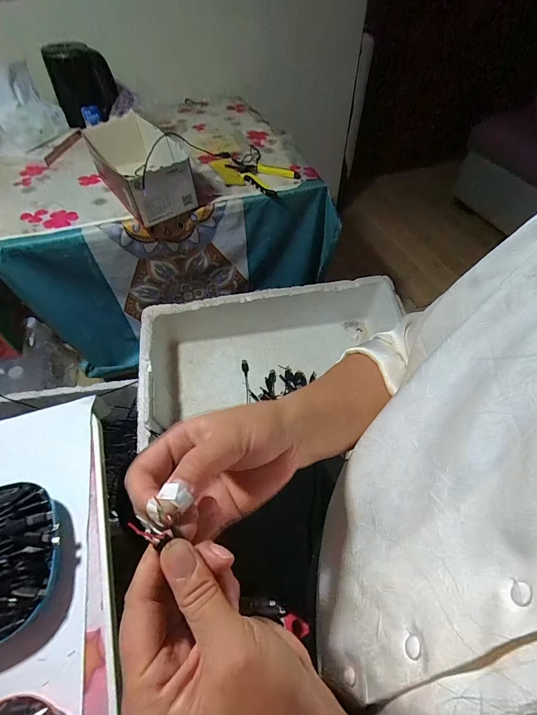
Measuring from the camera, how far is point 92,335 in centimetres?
82.5

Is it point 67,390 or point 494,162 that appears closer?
point 67,390

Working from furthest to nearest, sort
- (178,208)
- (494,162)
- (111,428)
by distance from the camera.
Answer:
(494,162) → (111,428) → (178,208)

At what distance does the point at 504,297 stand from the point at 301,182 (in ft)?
2.091

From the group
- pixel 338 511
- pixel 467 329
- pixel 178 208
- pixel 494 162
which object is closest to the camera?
pixel 467 329

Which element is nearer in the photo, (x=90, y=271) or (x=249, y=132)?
(x=90, y=271)

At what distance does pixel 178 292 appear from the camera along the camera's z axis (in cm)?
83.1

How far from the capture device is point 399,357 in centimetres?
34.8

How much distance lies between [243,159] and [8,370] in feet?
2.445

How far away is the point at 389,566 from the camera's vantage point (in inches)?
9.20

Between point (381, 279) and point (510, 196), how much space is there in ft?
3.667

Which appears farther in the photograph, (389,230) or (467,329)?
(389,230)

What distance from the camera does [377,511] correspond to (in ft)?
0.848

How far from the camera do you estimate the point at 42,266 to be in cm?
66.5

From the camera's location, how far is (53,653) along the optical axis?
0.301 meters

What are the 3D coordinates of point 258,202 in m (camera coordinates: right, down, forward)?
(-0.020, -0.327, 0.721)

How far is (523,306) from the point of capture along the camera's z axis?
0.694ft

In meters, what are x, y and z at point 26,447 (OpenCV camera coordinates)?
(-0.293, 0.109, 0.414)

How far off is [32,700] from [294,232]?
0.809m

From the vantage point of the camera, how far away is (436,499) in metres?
0.221

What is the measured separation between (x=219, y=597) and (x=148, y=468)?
0.278 ft

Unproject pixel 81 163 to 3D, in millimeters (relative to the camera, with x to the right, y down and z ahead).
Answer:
(-423, -438, 772)

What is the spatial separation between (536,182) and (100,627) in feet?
6.290
